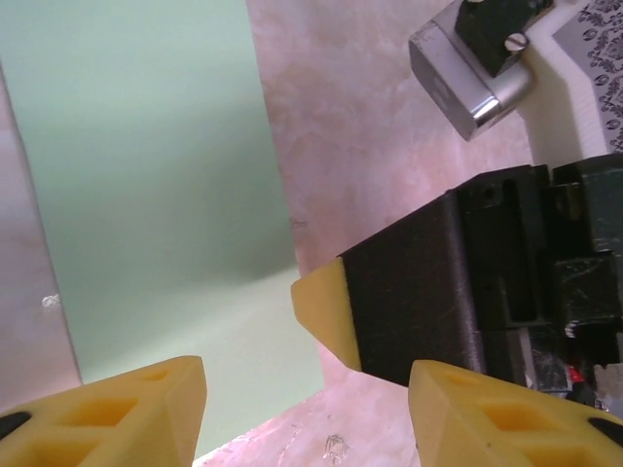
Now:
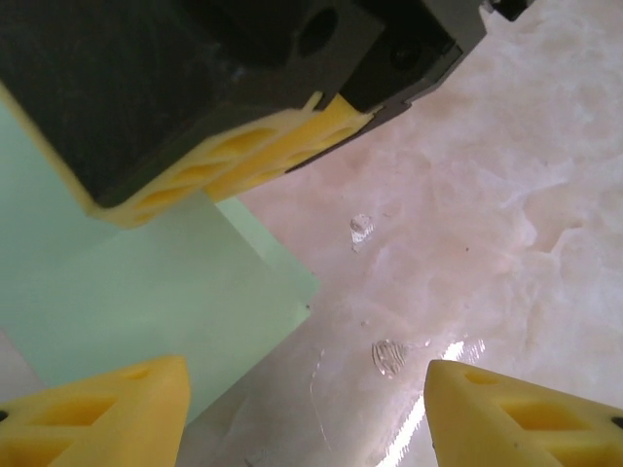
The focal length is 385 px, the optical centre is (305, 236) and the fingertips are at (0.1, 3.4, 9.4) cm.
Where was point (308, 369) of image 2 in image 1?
[283, 441]
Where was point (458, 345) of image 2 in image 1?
[374, 456]
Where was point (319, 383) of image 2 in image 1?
[287, 456]
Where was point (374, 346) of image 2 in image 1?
[329, 438]
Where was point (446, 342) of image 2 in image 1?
[369, 451]
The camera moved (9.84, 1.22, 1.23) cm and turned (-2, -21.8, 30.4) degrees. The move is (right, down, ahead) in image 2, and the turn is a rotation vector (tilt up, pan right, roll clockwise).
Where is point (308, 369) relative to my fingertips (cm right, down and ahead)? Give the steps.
Same point in image 1: (283, 441)
Lens distortion: small
With the camera's turn undone = (283, 441) rotated by (2, 21.8, -30.4) degrees = (543, 386)
Parallax in x = 543 - 308 = 235 px
Pixels from centre = 543 - 305 = 238 px
Depth = (focal length * move right - pixels from centre * move ahead) / parallax = (385 * 9.84 - 238 * 1.23) / 235 = (3788.4 - 292.74) / 235 = 3495.66 / 235 = 14.9 cm
Right of the camera = (x - centre x) * depth / focal length = (308 - 305) * 14.9 / 385 = 0.1 cm
Down from the camera = (y - centre y) * depth / focal length = (369 - 236) * 14.9 / 385 = 5.1 cm
Offset = (right, down, depth) - fingertips = (0.1, 5.1, 14.9) - (0.1, 3.4, 9.4) = (0.0, 1.7, 5.5) cm
Is that point where the fingertips would close? no
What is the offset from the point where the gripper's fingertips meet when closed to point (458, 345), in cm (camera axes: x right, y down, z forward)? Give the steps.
Same point in image 1: (374, 456)
Lens distortion: small
With the camera's turn undone = (374, 456) rotated by (2, 21.8, -30.4) degrees = (665, 365)
Parallax in x = 665 - 458 = 207 px
Pixels from centre = 665 - 305 = 360 px
Depth = (focal length * move right - pixels from centre * move ahead) / parallax = (385 * 9.84 - 360 * 1.23) / 207 = (3788.4 - 442.8) / 207 = 3345.6 / 207 = 16.2 cm
Right of the camera = (x - centre x) * depth / focal length = (458 - 305) * 16.2 / 385 = 6.4 cm
Down from the camera = (y - centre y) * depth / focal length = (345 - 236) * 16.2 / 385 = 4.6 cm
Offset = (right, down, depth) - fingertips = (6.4, 4.6, 16.2) - (0.1, 3.4, 9.4) = (6.3, 1.2, 6.8) cm
Is that point where the fingertips would close? no
